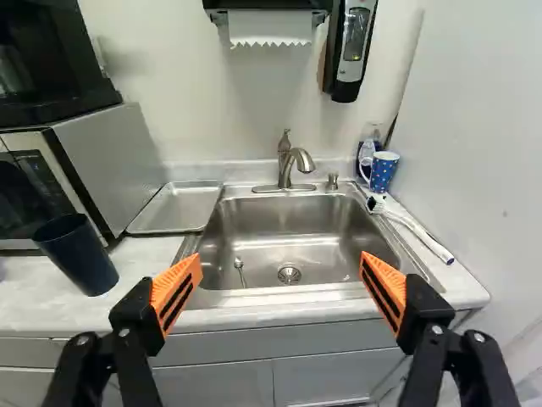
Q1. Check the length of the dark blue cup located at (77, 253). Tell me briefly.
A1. It's 18.2 cm long.

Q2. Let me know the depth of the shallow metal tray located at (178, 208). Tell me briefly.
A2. Maybe 71.4 cm.

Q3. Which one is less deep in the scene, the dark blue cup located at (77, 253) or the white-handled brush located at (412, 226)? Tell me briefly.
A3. The dark blue cup is closest.

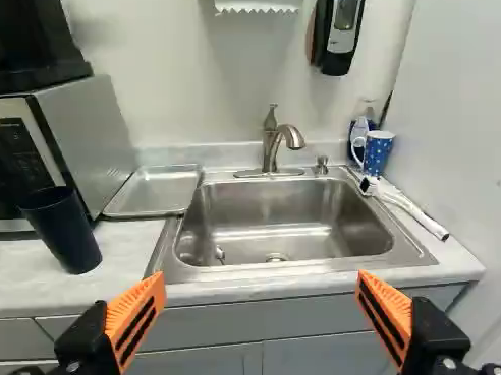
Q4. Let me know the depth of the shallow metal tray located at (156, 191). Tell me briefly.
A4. Maybe 79.2 cm.

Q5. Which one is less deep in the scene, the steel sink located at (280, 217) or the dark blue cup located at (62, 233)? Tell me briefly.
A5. The dark blue cup is closest.

